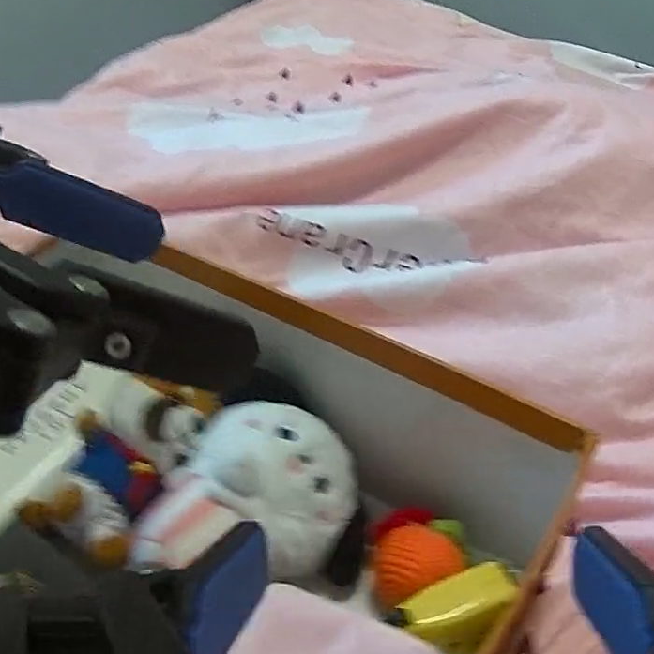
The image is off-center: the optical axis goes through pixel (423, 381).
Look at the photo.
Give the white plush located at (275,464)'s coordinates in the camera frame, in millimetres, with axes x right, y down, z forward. (-64, 40, 302)
